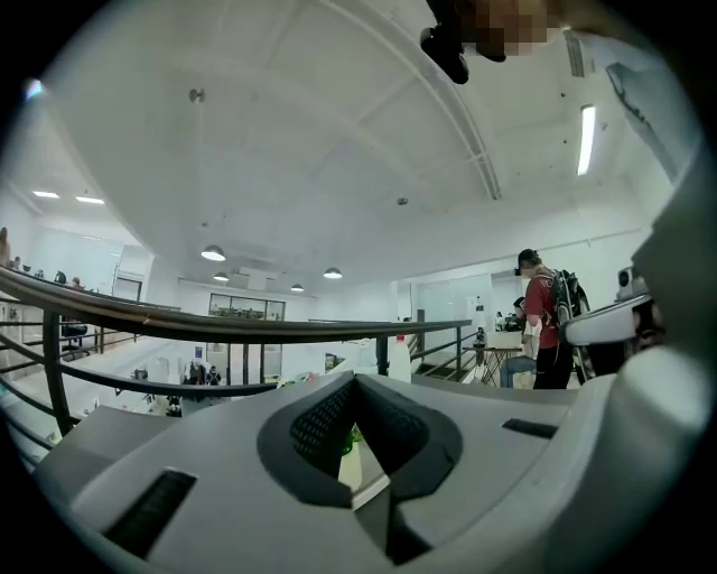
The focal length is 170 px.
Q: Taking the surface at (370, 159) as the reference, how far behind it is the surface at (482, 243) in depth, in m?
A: 0.46 meters
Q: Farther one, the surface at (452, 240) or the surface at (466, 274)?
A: the surface at (466, 274)
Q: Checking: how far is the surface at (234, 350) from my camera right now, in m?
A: 6.39 meters
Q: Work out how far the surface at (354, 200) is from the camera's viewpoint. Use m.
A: 3.44 meters
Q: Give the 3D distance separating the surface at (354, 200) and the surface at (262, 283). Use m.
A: 4.54 meters
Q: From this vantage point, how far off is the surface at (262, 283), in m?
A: 5.79 meters
